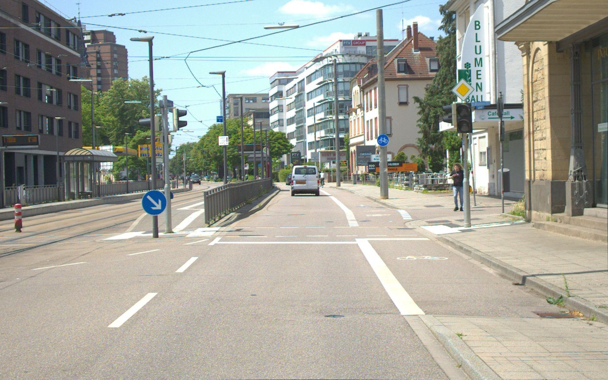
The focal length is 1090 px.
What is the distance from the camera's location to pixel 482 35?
48.6 metres

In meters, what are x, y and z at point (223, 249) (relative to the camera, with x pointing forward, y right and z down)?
(22.19, -1.60, 1.28)

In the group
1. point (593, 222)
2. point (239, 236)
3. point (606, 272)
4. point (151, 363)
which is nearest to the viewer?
point (151, 363)

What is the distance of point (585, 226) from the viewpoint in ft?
72.7

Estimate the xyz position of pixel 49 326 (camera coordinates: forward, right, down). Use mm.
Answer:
(11023, -2568, 1422)

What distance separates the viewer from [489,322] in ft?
37.2

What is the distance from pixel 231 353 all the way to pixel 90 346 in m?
1.29

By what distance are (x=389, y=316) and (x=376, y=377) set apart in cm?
362

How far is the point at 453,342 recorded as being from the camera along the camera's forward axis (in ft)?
31.0

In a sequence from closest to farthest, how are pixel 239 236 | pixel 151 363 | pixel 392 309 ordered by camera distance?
1. pixel 151 363
2. pixel 392 309
3. pixel 239 236

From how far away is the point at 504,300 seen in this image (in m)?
13.5

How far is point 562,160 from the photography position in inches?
955

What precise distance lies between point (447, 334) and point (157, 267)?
8856 mm

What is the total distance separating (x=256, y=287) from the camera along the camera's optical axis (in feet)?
48.2

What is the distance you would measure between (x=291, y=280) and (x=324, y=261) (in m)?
3.66

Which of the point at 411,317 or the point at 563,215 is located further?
the point at 563,215

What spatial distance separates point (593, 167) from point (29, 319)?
14.3m

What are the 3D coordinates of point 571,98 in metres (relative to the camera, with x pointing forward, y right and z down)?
(24.21, 6.02, -1.94)

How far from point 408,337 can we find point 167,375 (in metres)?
2.77

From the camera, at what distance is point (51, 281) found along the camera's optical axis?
52.0 feet

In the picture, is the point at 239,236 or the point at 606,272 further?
the point at 239,236

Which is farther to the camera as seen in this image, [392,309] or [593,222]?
[593,222]

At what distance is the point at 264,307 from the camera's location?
496 inches
